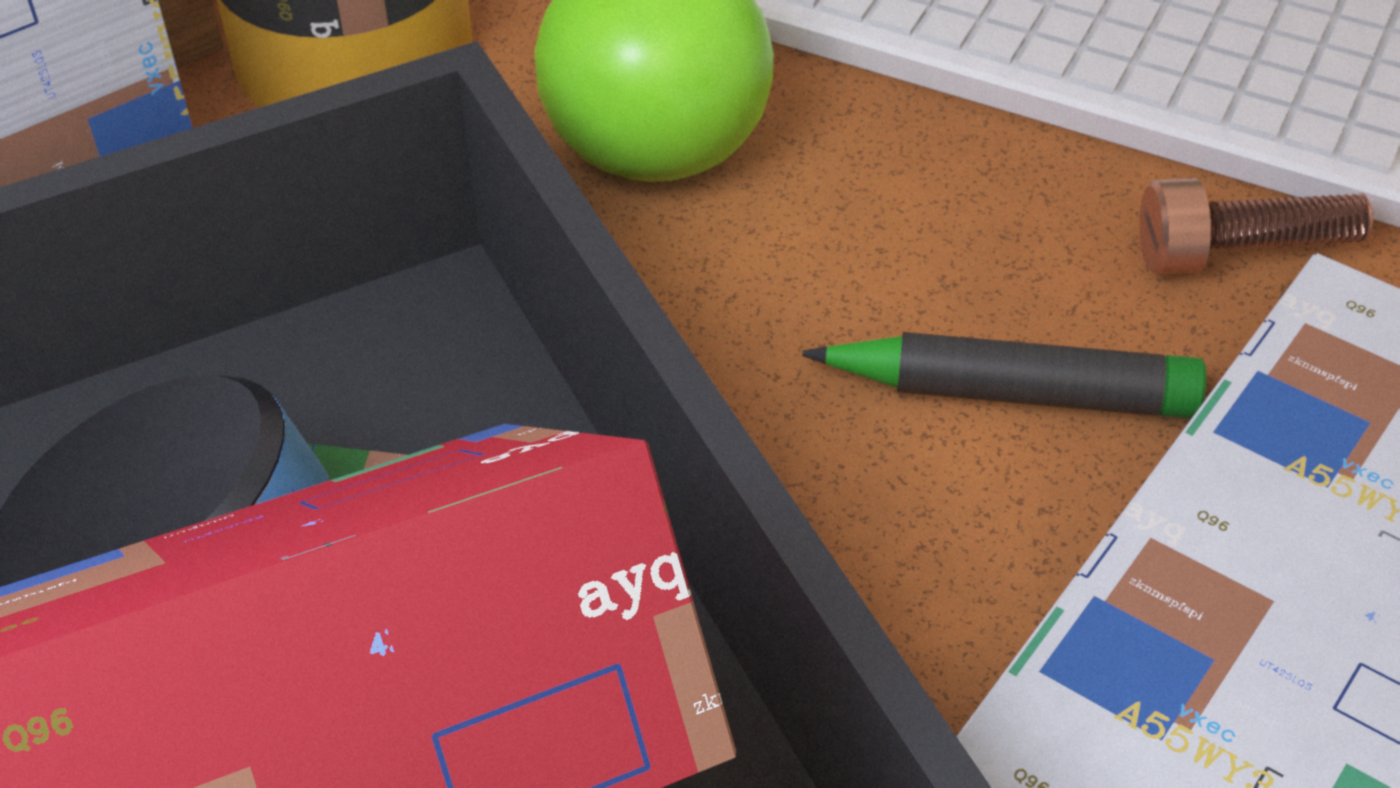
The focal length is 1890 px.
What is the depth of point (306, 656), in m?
0.339
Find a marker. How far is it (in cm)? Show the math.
Location: (1026, 373)
Opposite edges: (802, 353), (1205, 389)
Span in the image = sqrt((1205 - 802)^2 + (389 - 353)^2) = 405 px
Real span ≈ 12.1 cm
Distance = focal length * real span / span in the image = 1890 * 12.1 / 405 = 56.5 cm
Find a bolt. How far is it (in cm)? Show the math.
Location: (1205, 226)
Opposite edges: (1140, 228), (1372, 216)
Span in the image = sqrt((1372 - 1140)^2 + (228 - 216)^2) = 232 px
Real span ≈ 7.3 cm
Distance = focal length * real span / span in the image = 1890 * 7.3 / 232 = 59.5 cm
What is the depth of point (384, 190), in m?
0.591
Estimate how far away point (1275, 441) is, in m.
0.544
